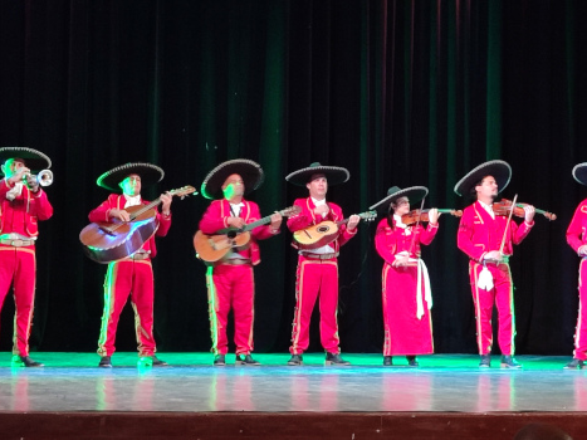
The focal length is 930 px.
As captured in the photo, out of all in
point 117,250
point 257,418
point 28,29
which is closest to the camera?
point 257,418

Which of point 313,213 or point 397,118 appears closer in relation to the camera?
point 313,213

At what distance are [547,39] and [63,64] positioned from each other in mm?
5427

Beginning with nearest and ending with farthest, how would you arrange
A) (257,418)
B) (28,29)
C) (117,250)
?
(257,418) < (117,250) < (28,29)

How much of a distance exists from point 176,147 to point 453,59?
3300 millimetres

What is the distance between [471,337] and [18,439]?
23.0ft

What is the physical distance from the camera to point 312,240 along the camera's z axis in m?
8.60

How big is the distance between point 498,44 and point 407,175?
1.85m

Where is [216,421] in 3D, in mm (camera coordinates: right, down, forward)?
(-380, 1000, 4619)

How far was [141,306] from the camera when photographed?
822 cm

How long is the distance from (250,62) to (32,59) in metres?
2.37

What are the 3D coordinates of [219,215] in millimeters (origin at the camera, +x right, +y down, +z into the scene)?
(-679, -40, 8537)

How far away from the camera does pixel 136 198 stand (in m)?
8.28

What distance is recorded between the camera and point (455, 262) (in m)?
10.7

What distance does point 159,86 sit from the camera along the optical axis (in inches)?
399

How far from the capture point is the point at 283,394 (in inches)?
224

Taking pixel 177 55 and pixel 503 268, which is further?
pixel 177 55

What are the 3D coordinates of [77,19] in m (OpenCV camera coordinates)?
(-2.31, -2.15, 9.93)

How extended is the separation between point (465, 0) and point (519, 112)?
4.66 feet

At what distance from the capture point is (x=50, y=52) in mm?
9912

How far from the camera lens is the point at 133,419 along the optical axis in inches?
180

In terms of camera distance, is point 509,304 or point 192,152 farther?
point 192,152

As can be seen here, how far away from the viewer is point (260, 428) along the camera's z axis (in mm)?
4653
